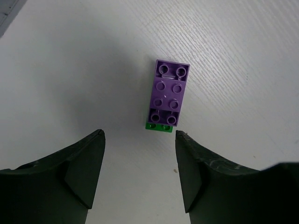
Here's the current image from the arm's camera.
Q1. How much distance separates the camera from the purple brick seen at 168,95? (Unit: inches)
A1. Maybe 7.1in.

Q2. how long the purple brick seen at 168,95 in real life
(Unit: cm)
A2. Around 6.2cm, longest side.

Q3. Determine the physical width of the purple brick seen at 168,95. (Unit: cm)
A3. Around 3.1cm, I'd say.

